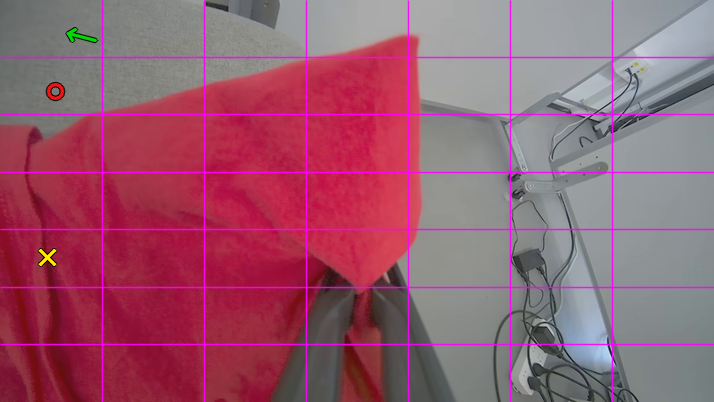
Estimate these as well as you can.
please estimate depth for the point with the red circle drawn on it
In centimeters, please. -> 19.9
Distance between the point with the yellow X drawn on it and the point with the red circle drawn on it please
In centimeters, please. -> 15.0
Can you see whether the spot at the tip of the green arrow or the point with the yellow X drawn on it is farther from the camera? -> spot at the tip of the green arrow
